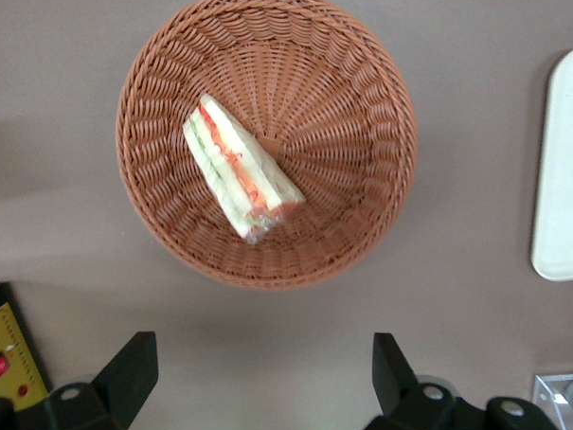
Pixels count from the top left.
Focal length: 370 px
Which lies at the greater depth: pixel (236,161) or pixel (242,310)?
Answer: Pixel (242,310).
What's the distance from my viewpoint to pixel (521,415)?
Answer: 89 millimeters.
Distance of pixel (551,29) from the lens?
Answer: 356 millimeters.
distance from camera to pixel (135,303)?
Answer: 486 millimeters.
What's the camera depth reading for pixel (68,174)?
Answer: 429 millimeters.
For this image, is pixel (40,130) less than 300 millimeters away from the camera?
Answer: No.
how far pixel (40,130) from pixel (236,161)
Answer: 251 millimeters.
